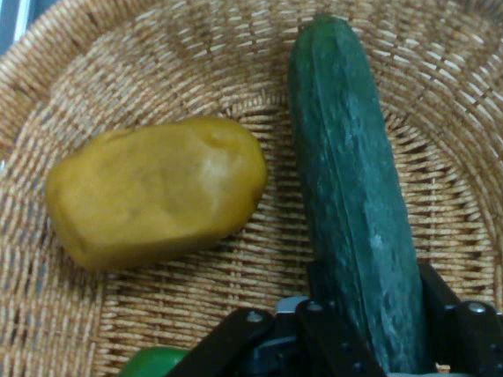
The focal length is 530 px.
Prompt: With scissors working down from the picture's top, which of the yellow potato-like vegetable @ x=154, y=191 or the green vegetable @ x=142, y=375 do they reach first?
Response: the yellow potato-like vegetable

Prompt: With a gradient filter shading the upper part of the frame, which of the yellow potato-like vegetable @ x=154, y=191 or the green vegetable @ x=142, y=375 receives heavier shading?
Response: the yellow potato-like vegetable

